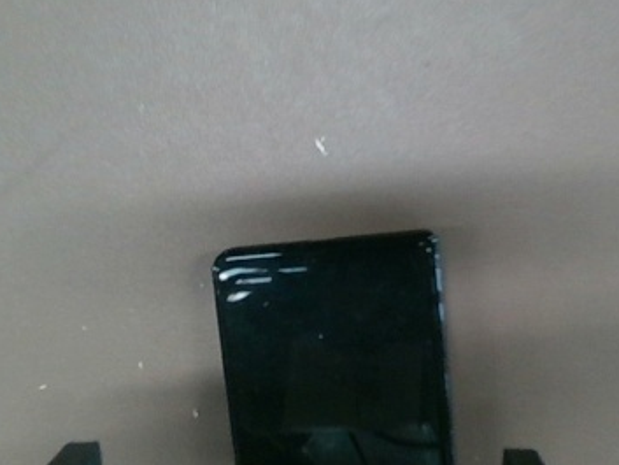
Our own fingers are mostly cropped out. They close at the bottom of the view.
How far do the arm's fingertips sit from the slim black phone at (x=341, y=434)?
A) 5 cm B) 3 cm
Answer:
A)
